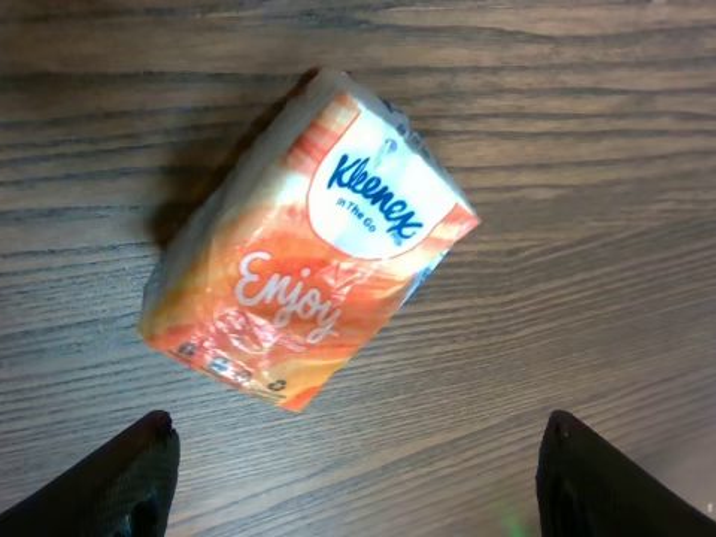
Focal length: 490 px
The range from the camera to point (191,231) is 115 mm.
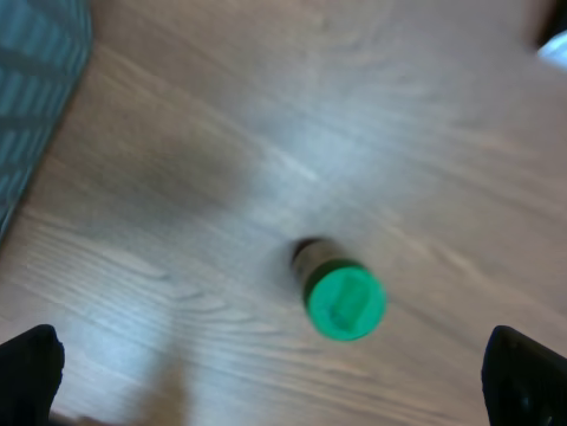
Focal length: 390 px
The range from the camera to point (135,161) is 351 mm.
